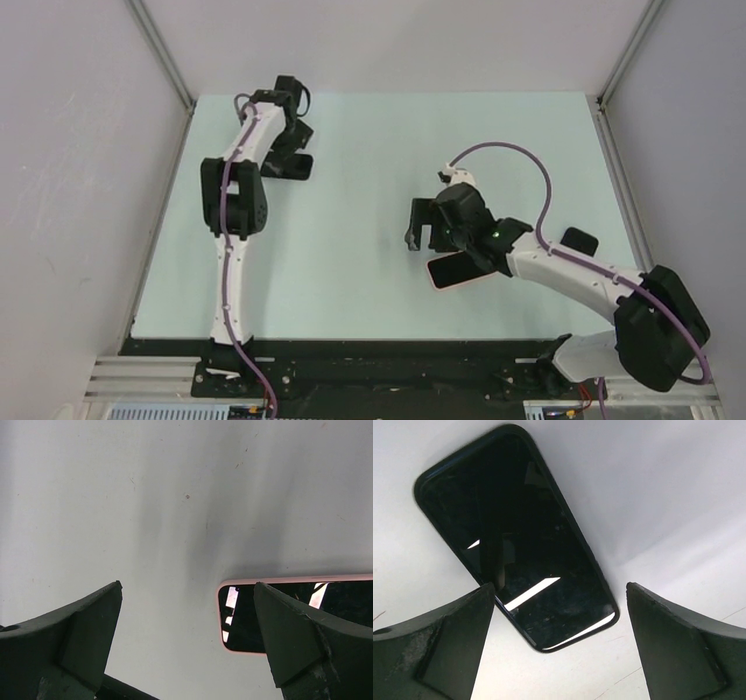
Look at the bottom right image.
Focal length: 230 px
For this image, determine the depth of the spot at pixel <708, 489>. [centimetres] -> Around 14.0 cm.
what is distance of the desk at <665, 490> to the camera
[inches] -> It's about 5.5 in away.
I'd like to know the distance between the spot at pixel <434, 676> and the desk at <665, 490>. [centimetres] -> Close to 15.0 cm.
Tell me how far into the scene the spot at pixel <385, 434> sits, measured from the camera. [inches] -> Maybe 4.6 in.
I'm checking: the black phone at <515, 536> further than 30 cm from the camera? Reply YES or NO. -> NO
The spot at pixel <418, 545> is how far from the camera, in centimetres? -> Close to 14.2 cm.
